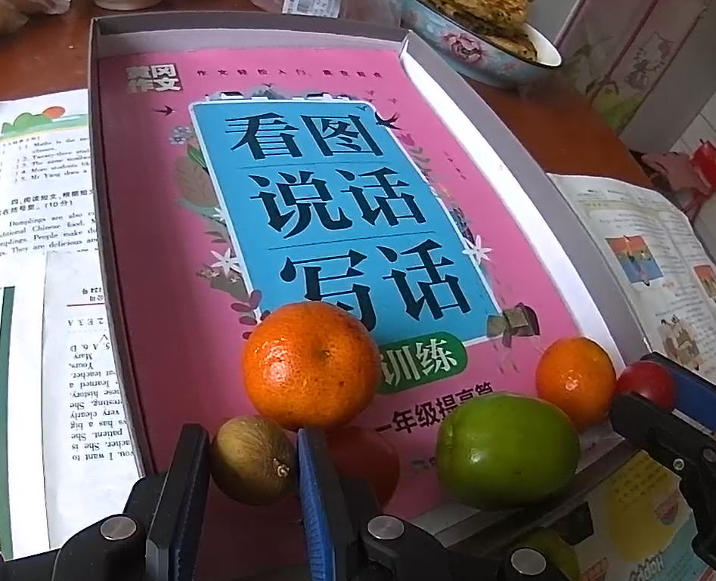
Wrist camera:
(1) Give the 3D distance separating point (38, 507) and point (464, 378). (Unit: millimeters) Answer in JSON.
Solution: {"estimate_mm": 167}
(2) Where along the depth axis is point (574, 423), counting from the camera, in millimeters? Answer in JSON.
Solution: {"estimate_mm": 177}
(3) How far would I have to move to get from point (574, 423) to point (584, 386) in a straight line, in millimeters? Answer in JSON.
Solution: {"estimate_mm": 17}
(4) Estimate the camera's range to point (334, 224). (Unit: millimeters) Answer in JSON.
Solution: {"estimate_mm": 208}
